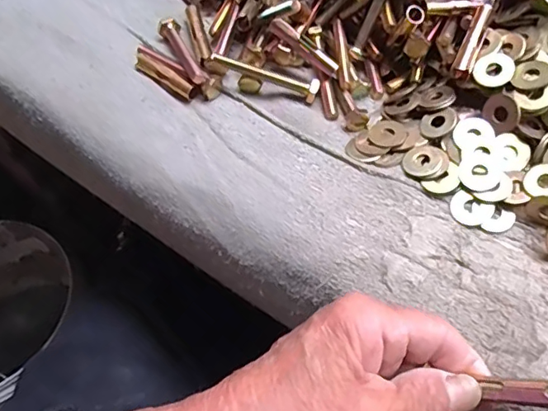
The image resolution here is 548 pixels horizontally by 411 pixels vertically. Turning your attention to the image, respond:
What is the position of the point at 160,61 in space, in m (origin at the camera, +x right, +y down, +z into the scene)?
(-0.072, -0.091, 0.345)

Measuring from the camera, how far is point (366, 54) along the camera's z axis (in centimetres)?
33.4

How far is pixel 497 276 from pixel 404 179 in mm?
70

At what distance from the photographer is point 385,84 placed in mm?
331

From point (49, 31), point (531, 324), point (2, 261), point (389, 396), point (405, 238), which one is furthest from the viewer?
point (2, 261)

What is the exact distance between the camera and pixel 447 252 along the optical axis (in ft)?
0.872

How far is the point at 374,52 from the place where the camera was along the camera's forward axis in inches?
13.09

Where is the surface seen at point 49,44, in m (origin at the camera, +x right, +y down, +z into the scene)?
(-0.147, -0.106, 0.363)

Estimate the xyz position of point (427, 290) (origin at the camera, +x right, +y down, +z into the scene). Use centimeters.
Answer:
(7.4, 4.1, 25.6)

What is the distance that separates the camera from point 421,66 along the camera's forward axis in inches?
12.76

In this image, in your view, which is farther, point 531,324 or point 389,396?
point 531,324

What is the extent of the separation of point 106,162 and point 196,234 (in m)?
0.074

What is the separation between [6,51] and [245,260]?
221 millimetres

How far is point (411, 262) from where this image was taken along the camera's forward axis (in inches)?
10.35

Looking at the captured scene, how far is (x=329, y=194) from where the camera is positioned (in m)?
0.290

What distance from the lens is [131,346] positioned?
1.335 ft

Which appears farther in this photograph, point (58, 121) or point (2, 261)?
point (2, 261)

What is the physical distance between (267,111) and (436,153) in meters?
0.105

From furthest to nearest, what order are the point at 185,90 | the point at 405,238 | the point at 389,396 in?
the point at 185,90
the point at 405,238
the point at 389,396

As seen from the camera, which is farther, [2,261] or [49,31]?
[2,261]

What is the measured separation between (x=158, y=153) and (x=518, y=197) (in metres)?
0.199

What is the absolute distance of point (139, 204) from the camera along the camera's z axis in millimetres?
329

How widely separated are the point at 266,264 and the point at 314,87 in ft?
0.365
